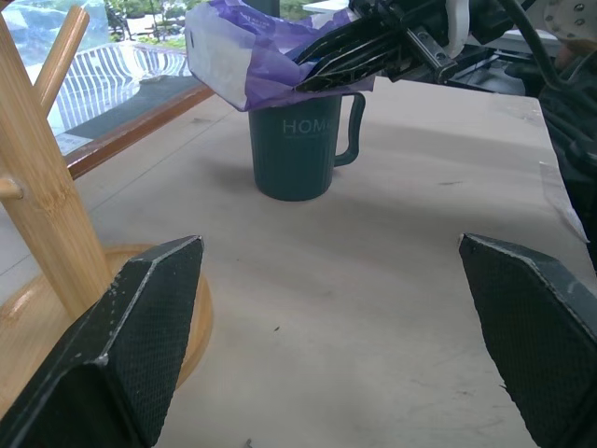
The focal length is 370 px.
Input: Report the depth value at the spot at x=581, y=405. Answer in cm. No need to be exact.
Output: 6 cm
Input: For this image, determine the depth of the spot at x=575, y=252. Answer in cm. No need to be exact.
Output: 28 cm
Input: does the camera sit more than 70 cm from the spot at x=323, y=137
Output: No
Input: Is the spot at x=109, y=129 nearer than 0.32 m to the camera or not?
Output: No
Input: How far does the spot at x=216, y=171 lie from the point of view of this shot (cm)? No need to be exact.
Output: 36 cm
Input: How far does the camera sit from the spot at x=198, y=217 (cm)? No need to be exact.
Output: 30 cm
